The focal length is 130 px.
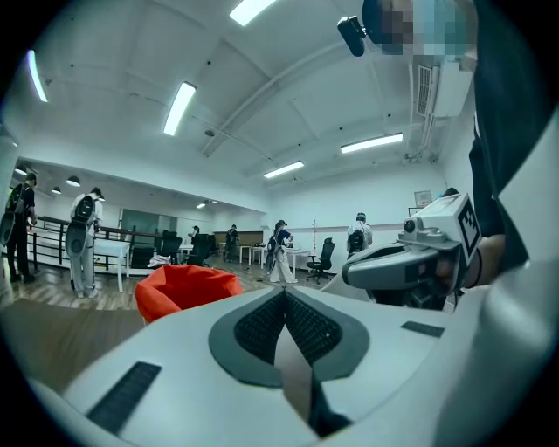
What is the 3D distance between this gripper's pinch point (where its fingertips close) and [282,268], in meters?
3.206

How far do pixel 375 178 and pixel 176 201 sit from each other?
23.658 ft

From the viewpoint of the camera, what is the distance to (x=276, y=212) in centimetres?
505.2

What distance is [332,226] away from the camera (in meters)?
3.760

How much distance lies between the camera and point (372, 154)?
2767 mm

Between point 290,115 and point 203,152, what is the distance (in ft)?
8.194

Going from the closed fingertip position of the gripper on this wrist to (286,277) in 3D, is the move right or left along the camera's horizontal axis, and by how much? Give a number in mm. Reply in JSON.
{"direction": "right", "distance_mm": 129}

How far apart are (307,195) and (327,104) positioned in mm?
2775

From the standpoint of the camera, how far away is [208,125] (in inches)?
74.26

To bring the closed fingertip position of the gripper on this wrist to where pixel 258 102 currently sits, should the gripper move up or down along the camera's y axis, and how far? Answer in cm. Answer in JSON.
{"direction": "up", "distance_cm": 230.0}

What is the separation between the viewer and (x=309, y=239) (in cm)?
419.1

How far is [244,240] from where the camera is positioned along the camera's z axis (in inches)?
227.38

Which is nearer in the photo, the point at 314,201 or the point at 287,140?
the point at 287,140

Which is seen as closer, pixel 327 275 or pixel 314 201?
pixel 327 275

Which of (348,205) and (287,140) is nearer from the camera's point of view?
(287,140)

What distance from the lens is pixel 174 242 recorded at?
2.316m

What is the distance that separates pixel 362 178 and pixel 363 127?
144.2cm

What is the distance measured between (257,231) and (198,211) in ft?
8.716

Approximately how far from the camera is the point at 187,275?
0.249 meters

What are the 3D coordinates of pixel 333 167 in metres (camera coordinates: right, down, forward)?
(1.464, -1.551, 3.434)

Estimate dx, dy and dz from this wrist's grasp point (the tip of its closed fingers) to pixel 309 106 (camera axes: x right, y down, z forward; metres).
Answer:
(0.525, -2.229, 1.886)

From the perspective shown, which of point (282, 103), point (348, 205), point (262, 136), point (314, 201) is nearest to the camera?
point (282, 103)

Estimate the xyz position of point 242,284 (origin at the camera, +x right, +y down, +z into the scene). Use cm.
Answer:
(-88.2, 141.5, 276.7)

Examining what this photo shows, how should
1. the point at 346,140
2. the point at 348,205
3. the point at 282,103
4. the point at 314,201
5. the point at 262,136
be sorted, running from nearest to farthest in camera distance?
the point at 282,103 → the point at 346,140 → the point at 262,136 → the point at 348,205 → the point at 314,201

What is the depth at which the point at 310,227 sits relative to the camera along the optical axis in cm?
419.0

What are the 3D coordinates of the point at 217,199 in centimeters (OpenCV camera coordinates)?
(-188.2, -66.9, 367.3)

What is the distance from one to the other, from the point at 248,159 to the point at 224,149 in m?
0.772
